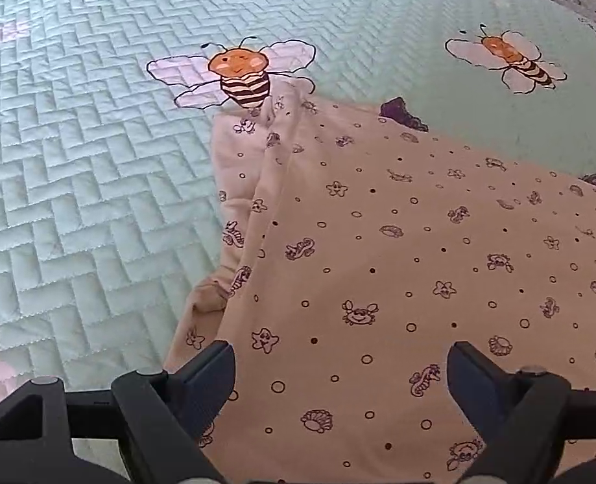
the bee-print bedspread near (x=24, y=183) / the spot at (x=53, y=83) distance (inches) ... 4.5
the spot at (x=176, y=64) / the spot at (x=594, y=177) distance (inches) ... 14.8
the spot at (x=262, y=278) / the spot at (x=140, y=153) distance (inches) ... 5.1
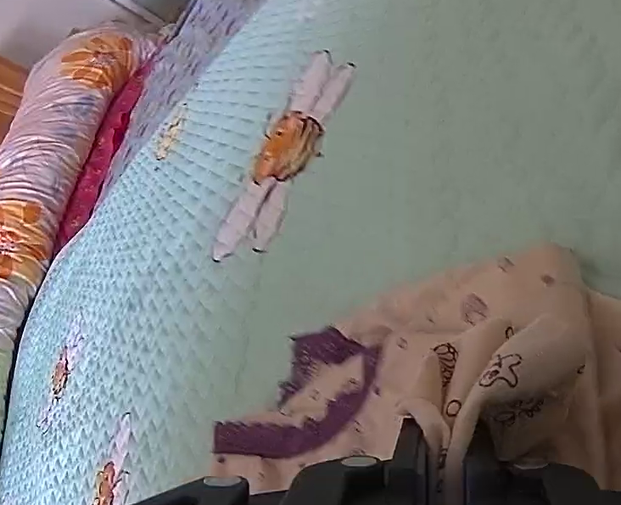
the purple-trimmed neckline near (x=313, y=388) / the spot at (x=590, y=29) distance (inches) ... 7.8
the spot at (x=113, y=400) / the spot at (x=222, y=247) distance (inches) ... 8.8
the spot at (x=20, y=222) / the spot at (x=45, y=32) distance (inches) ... 52.8
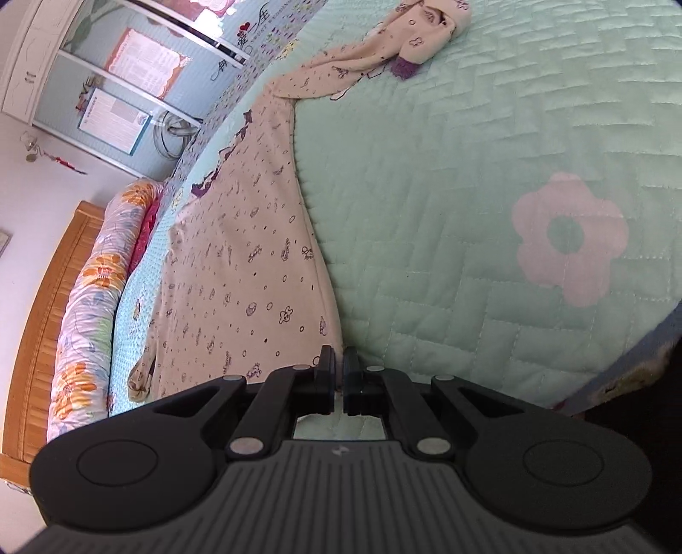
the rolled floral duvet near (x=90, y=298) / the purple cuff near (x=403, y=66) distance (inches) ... 51.1
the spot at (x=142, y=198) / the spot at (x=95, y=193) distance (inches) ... 38.6
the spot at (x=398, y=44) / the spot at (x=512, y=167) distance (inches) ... 6.5
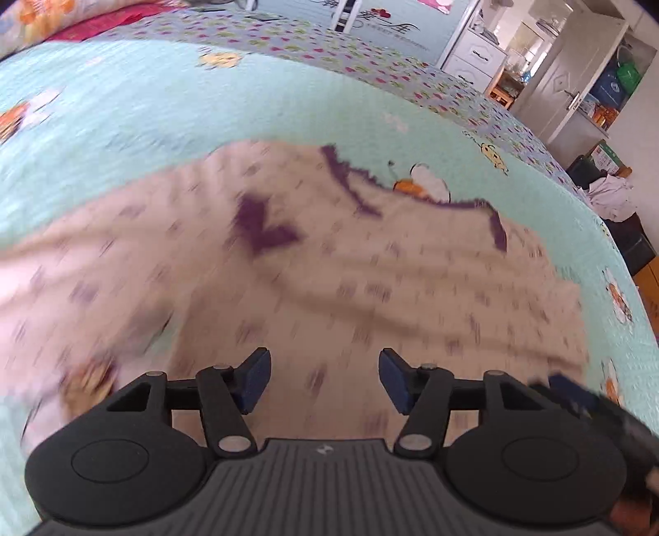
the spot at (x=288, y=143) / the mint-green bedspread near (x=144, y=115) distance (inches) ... 7.2
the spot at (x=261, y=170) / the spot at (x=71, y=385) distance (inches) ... 8.6
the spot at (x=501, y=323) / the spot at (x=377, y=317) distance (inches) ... 5.3
